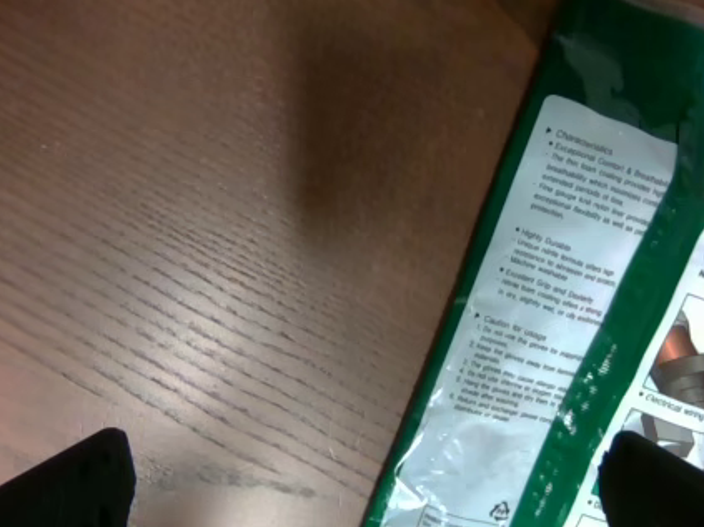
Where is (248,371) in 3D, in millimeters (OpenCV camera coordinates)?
(-39, 41, 206)

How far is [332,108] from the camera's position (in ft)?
0.617

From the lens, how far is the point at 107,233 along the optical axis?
0.637 ft

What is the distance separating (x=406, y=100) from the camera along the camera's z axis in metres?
0.188

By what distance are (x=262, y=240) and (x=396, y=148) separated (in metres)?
0.058

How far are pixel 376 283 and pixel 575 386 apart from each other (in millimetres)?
83

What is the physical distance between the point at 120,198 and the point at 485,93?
0.133 m

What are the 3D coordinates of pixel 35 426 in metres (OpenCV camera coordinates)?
(-0.121, 0.063, 0.208)

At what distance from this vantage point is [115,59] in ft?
0.599

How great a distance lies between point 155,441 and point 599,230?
184mm

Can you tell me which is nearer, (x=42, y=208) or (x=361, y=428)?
(x=42, y=208)

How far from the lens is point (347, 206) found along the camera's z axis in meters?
0.195

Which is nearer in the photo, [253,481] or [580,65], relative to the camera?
[580,65]

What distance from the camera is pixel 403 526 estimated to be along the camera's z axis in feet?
0.685

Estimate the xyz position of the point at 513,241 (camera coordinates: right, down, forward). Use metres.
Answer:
(0.057, -0.008, 0.189)

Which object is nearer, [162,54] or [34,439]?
[162,54]

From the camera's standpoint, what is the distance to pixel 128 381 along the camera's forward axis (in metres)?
0.205

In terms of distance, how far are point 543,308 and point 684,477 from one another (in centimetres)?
12.4

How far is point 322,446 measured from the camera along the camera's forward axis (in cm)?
21.3

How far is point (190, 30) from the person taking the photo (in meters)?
0.182

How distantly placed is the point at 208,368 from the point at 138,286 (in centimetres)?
4.0
